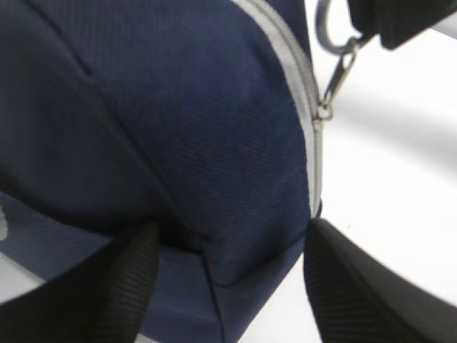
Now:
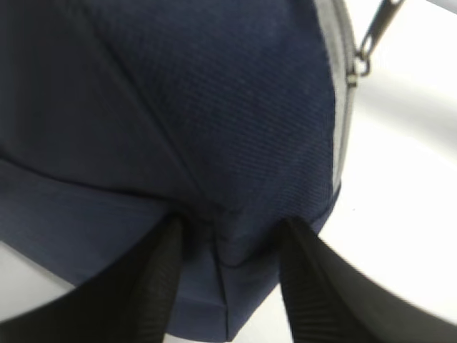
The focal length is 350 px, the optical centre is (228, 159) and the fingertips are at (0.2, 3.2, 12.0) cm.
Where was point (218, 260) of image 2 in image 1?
[210, 281]
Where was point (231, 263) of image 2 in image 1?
[224, 282]
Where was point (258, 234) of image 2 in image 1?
[246, 256]
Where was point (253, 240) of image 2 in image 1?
[243, 261]
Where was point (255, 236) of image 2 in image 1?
[244, 258]
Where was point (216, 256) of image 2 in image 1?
[208, 278]
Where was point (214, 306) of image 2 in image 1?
[209, 322]
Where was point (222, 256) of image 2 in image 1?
[214, 277]
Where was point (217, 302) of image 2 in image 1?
[212, 319]
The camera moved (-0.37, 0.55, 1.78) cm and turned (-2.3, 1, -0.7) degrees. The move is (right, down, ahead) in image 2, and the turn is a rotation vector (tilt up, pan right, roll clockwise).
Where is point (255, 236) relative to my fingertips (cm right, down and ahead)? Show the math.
In image 1: (244, 258)
Lens distortion: small, but the point shifts too little to triangulate reliably
Depth by eye ≈ 10.8 cm
Right of the camera = (x - centre x) * depth / focal length = (255 - 228) * 10.8 / 350 = 0.8 cm
Down from the camera = (y - centre y) * depth / focal length = (236 - 159) * 10.8 / 350 = 2.4 cm
Offset = (right, down, depth) - fingertips = (0.8, 2.4, 10.8) - (0.2, 3.2, 12.0) = (0.6, -0.8, -1.2) cm
Is that point where the fingertips would close? maybe
